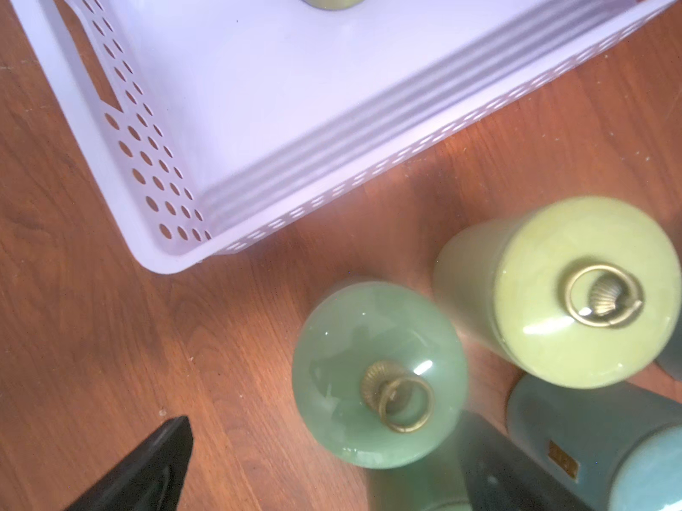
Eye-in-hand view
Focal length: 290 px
The green jar at (379, 360) is roughly 3 inches across.
Comparing how far the yellow canister at (558, 284) and the basket are from the camera, the farther is the basket.
In camera coordinates, the green jar at (379, 360) has a depth of 5 inches.
